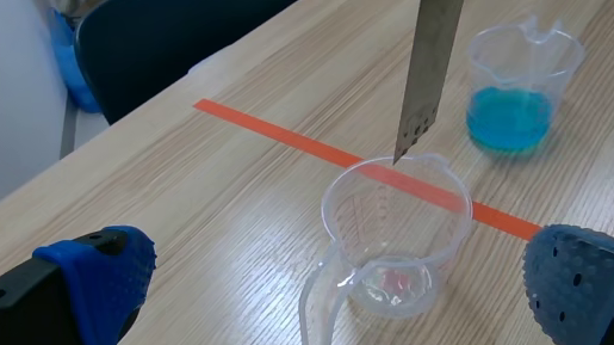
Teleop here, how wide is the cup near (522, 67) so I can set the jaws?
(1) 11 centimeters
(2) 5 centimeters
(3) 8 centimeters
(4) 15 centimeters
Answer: 3
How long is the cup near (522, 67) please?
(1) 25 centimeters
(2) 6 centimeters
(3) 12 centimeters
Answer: 3
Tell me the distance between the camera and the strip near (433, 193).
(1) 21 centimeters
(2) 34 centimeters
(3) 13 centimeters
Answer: 2
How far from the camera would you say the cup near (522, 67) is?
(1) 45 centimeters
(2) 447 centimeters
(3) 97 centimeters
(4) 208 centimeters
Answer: 1
